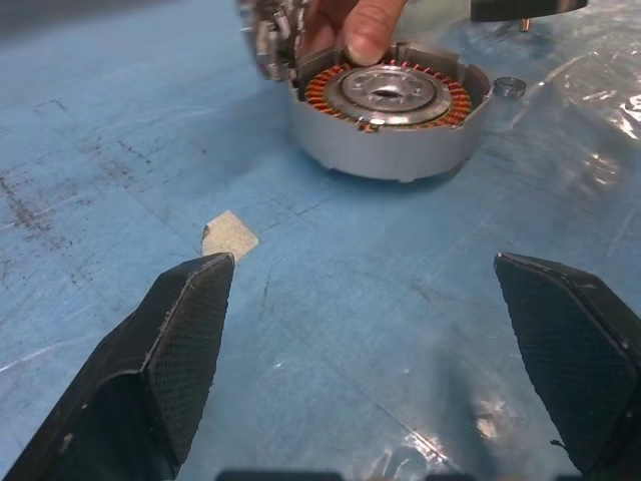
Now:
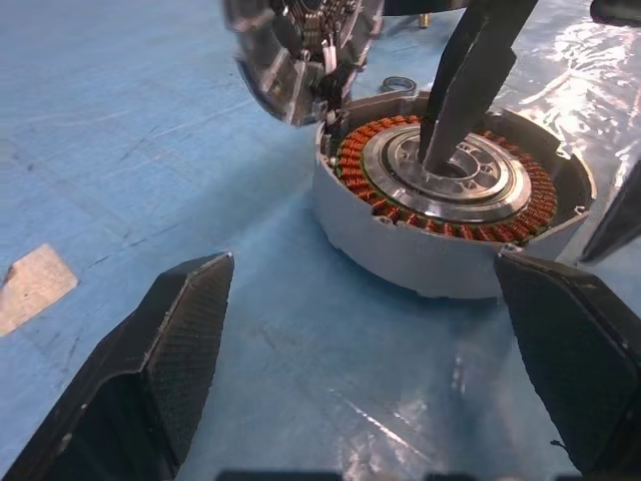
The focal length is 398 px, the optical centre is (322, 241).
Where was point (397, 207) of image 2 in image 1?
moved
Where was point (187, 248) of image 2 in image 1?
[343, 218]
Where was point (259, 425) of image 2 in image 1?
[423, 356]
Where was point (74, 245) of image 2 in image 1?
[250, 212]
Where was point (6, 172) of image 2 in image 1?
[186, 155]
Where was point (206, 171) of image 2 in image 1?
hidden
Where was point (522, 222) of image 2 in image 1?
moved
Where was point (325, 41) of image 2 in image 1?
moved
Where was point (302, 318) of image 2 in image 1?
[448, 278]
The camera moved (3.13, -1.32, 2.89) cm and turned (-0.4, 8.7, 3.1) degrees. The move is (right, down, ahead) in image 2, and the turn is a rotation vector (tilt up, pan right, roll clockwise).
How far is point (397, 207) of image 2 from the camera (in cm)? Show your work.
In image 1: it moved, so can't triangulate
Depth ~ 12.1 cm
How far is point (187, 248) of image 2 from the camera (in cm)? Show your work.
In image 1: (343, 218)
Lens distortion: small
Without the rotation = (343, 218) rotated by (0.4, -8.7, -3.1) degrees = (281, 216)
Disparity in x = 281 - 187 = 94 px
Pixels from centre = 281 - 322 = -41 px
Depth = (focal length * move right - pixels from centre * move ahead) / disparity = (398 * 3.13 - (-41) * 2.89) / 94 = (1245.74 - (-118.49)) / 94 = 1364.23 / 94 = 14.5 cm
